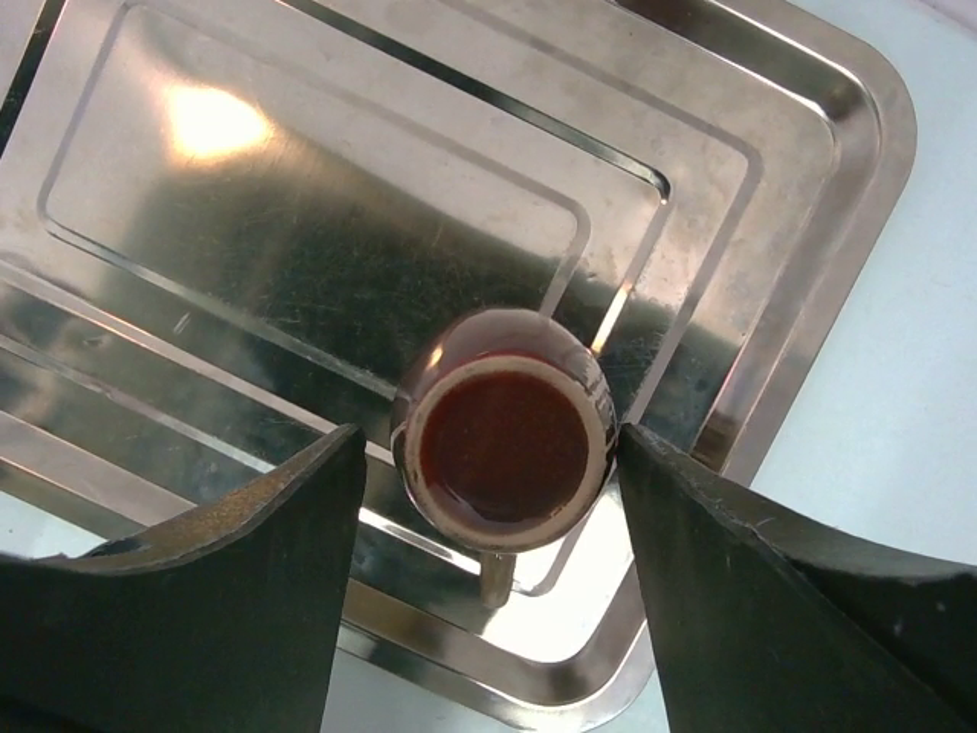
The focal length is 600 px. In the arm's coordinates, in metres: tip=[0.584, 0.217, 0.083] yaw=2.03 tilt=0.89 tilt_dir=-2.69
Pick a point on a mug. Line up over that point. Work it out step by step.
Mug: at (504, 426)
Where the gripper would land: (490, 438)
Gap right in the picture ≈ 0.004 m
Gap up in the picture ≈ 0.005 m
Picture right, in the arm's axes = (cos(yaw), sin(yaw)) = (cos(2.03), sin(2.03)) = (-0.443, 0.896)
Picture up, in the arm's axes = (-sin(yaw), cos(yaw)) = (-0.896, -0.443)
Move = gap right × picture right + gap up × picture up = 0.004 × (-0.443, 0.896) + 0.005 × (-0.896, -0.443) = (-0.006, 0.001) m
Goal = tip + move = (0.584, 0.217) + (-0.006, 0.001) = (0.578, 0.218) m
Length of the move = √((-0.006)² + 0.001²) = 0.006 m
Already lined up (within 0.02 m)? 0.006 < 0.02, so yes
